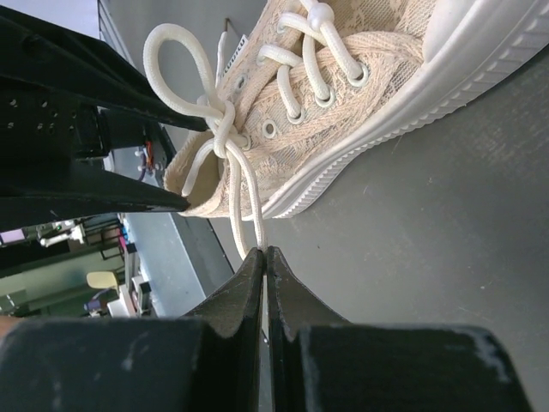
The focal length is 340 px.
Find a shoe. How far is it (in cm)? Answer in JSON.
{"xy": [332, 77], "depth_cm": 13.0}
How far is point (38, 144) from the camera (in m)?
0.172
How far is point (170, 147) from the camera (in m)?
0.489
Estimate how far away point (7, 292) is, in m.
4.379
